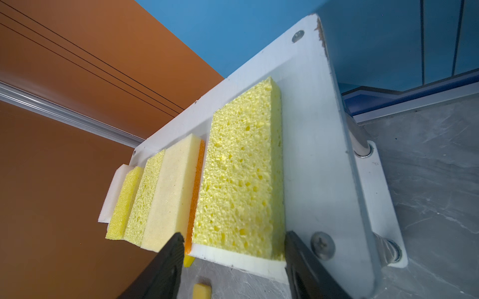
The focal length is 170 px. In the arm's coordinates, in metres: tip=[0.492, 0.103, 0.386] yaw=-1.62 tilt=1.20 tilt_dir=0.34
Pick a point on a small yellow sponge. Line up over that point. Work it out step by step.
Small yellow sponge: pixel (117, 225)
Spot straight below the gripper: (245, 241)
Error right in the image ≈ -0.275 m
Error up in the image ≈ 0.040 m
Image right, in the arm's axes = (cos(yaw), sin(yaw)) = (cos(-1.62), sin(-1.62)) = (-0.049, -0.999)
Image up, in the arm's axes = (-sin(yaw), cos(yaw)) = (0.999, -0.049)
Move = error right × image right + error up × image up = -0.275 × (-0.049, -0.999) + 0.040 × (0.999, -0.049) = (0.053, 0.273) m
Goal = tip + move = (0.492, 0.103) + (0.053, 0.273) = (0.545, 0.376) m
Distance to move = √(0.053² + 0.273²) = 0.278 m
Lined up before moving (within 0.02 m)? 0.278 ≥ 0.02, so no
